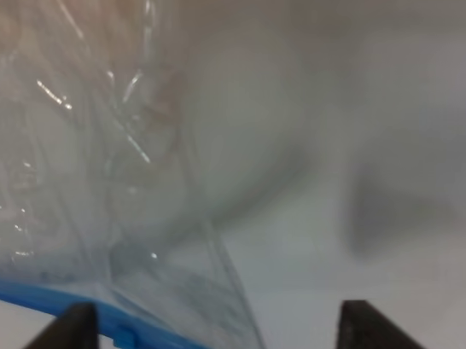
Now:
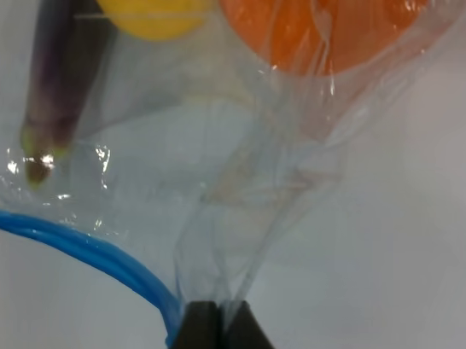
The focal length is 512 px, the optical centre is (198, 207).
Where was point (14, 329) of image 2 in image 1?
out of view
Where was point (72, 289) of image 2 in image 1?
out of view
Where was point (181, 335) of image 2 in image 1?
on the gripper
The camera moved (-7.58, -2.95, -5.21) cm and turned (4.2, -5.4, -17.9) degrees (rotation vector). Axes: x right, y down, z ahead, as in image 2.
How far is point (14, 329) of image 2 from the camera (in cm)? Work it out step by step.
Match in image 1: out of view, so can't triangulate
Depth by eye ≈ 36.4 cm
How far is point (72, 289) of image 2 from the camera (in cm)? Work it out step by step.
Match in image 1: out of view, so can't triangulate
Depth by eye ≈ 32.8 cm
